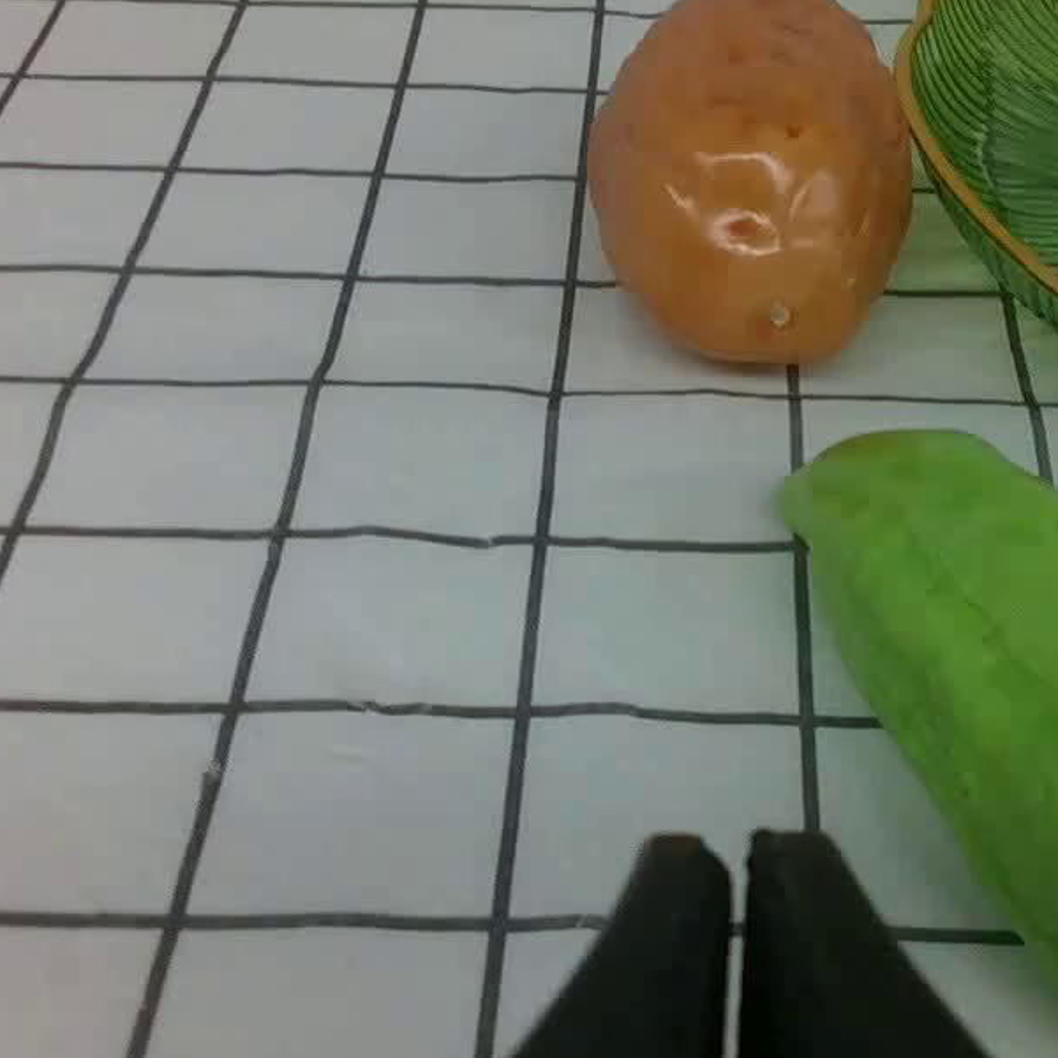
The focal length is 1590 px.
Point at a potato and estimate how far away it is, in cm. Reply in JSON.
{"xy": [750, 147], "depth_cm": 28.8}
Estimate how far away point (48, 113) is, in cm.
38.3
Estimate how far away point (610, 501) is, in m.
0.30
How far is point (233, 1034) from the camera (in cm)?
22.6
